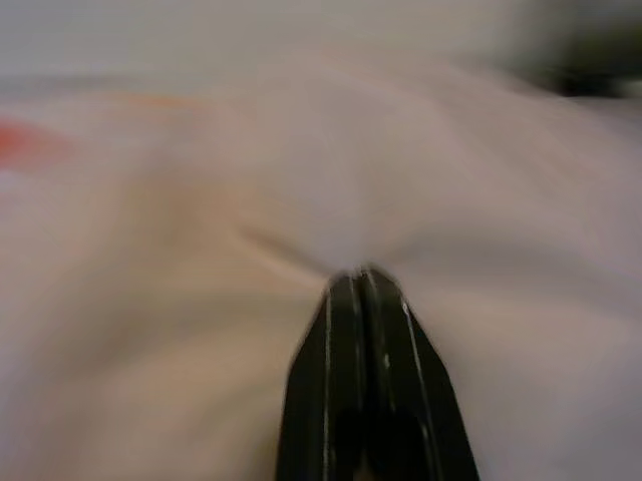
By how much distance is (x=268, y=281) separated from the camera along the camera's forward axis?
106mm

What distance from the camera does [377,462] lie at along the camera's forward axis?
6.9 cm

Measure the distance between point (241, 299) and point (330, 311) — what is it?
1.14 inches

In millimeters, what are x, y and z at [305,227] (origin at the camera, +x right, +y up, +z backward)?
(-5, 3, -114)

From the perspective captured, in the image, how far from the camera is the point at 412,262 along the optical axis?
0.108 metres

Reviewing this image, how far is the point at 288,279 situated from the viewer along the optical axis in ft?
0.348

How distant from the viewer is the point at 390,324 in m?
0.077

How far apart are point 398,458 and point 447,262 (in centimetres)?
5.5

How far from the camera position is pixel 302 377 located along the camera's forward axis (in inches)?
2.79

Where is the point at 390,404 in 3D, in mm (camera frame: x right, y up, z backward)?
(11, -26, -64)

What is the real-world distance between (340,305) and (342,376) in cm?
1.8

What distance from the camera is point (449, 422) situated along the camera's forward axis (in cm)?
6.5

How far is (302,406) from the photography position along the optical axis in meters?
0.066

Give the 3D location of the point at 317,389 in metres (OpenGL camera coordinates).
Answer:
(-0.001, -0.024, -0.067)

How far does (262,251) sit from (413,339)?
5.0cm

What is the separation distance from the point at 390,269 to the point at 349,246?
0.50 inches

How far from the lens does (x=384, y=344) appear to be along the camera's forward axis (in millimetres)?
73
